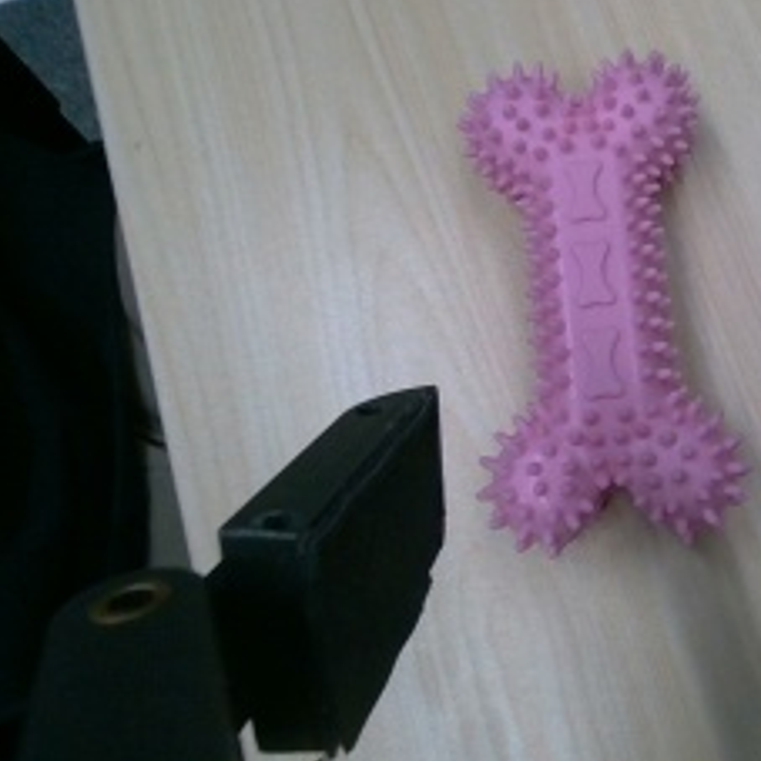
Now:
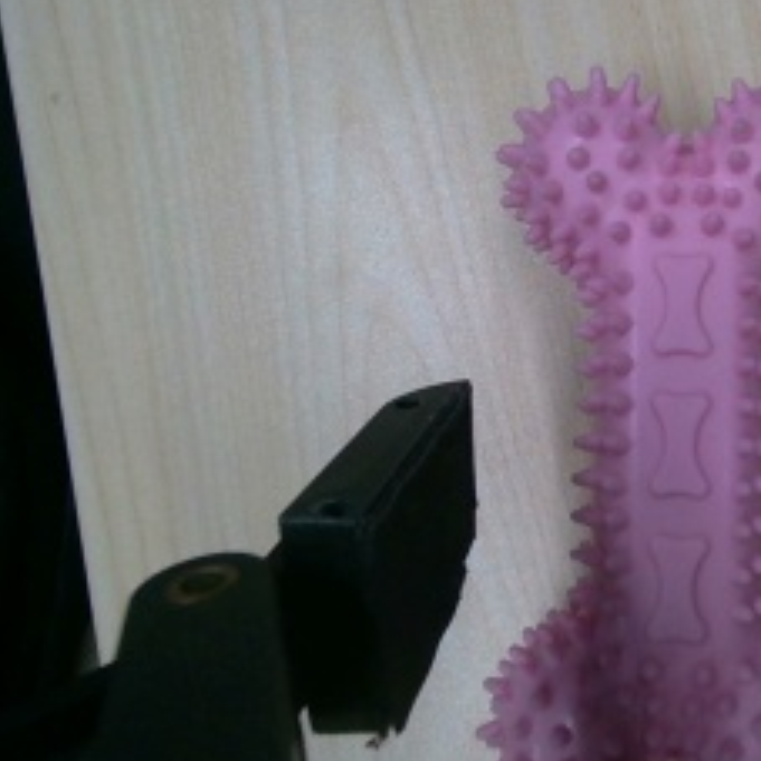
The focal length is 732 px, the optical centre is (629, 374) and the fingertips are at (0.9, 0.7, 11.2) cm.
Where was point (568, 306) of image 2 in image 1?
[515, 235]
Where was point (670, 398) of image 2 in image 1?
[582, 247]
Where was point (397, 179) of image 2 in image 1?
[387, 168]
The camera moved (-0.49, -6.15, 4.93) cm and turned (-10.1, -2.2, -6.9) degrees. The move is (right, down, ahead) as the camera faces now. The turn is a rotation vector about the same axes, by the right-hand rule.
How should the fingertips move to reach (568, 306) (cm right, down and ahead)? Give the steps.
Match in image 1: (515, 235)
Lens distortion: small
Without the rotation = (515, 235) rotated by (10.1, 2.2, 6.9) degrees = (565, 85)
Shift in y = 85 - 306 = -221 px
Pixels from centre = 85 - 374 = -289 px
Depth = (focal length * move down - pixels from centre * move ahead) / shift = (732 * (-6.15) - (-289) * 4.93) / (-221) = (-4501.8 - (-1424.77)) / (-221) = -3077.03 / (-221) = 13.9 cm
Right of the camera = (x - centre x) * depth / focal length = (568 - 629) * 13.9 / 732 = -1.2 cm
Down from the camera = (y - centre y) * depth / focal length = (306 - 374) * 13.9 / 732 = -1.3 cm
Offset = (right, down, depth) - fingertips = (-1.2, -1.3, 13.9) - (0.9, 0.7, 11.2) = (-2.1, -2.0, 2.7) cm
Between the fingers? no
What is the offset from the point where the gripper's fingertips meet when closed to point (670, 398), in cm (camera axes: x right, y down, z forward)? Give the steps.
Match in image 1: (582, 247)
Lens distortion: small
Without the rotation = (582, 247) rotated by (10.1, 2.2, 6.9) degrees = (633, 106)
Shift in y = 106 - 398 = -292 px
Pixels from centre = 106 - 374 = -268 px
Depth = (focal length * move down - pixels from centre * move ahead) / shift = (732 * (-6.15) - (-268) * 4.93) / (-292) = (-4501.8 - (-1321.24)) / (-292) = -3180.56 / (-292) = 10.9 cm
Right of the camera = (x - centre x) * depth / focal length = (670 - 629) * 10.9 / 732 = 0.6 cm
Down from the camera = (y - centre y) * depth / focal length = (398 - 374) * 10.9 / 732 = 0.4 cm
Offset = (right, down, depth) - fingertips = (0.6, 0.4, 10.9) - (0.9, 0.7, 11.2) = (-0.3, -0.3, -0.3) cm
Between the fingers? yes
